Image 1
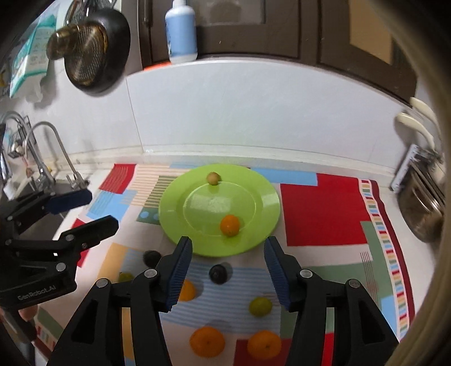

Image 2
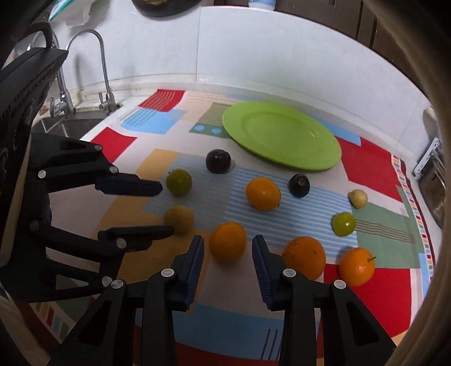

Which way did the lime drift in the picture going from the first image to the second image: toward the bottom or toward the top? toward the top
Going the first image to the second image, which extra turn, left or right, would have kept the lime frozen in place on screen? left
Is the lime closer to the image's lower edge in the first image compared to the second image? yes
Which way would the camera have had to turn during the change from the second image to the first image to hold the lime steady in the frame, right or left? right
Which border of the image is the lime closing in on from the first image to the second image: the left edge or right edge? left edge
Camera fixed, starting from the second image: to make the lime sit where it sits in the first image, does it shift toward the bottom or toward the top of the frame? toward the bottom
